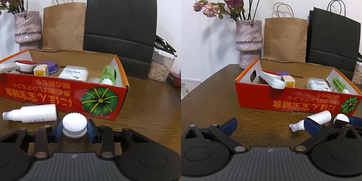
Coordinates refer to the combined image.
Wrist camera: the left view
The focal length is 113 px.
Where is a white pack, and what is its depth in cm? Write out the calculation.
Location: (74, 72)
Opposite edges: (62, 71), (88, 75)
Size in the image = √((88 - 62)² + (75 - 71)²) = 26 px
Physical size ≈ 6.0 cm
Distance from the camera = focal length × physical size / size in the image = 113 × 6.0 / 26 = 26.1 cm
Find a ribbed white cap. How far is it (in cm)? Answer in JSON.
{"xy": [74, 124], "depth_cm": 13.3}
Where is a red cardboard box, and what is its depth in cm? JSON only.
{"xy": [50, 90], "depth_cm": 18.3}
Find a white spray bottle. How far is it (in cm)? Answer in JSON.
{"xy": [32, 114], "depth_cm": 16.3}
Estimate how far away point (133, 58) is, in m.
0.34
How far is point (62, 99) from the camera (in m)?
0.19
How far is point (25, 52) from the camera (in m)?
0.36
